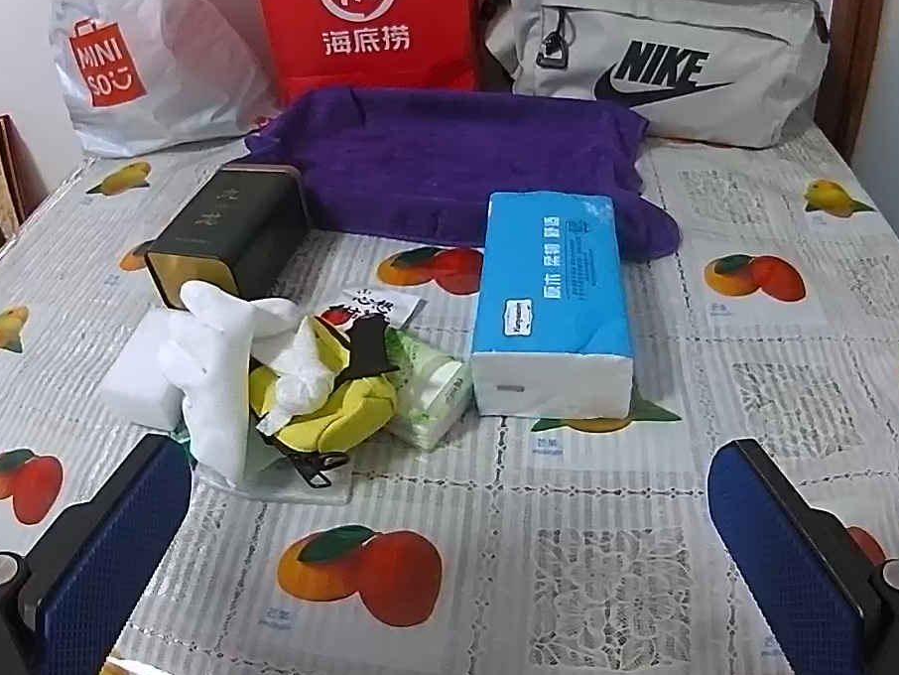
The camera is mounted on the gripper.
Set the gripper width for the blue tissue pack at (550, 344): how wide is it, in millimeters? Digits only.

84

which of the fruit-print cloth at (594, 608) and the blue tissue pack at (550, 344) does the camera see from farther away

blue tissue pack

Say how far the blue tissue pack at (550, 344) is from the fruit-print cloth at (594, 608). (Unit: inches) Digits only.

5

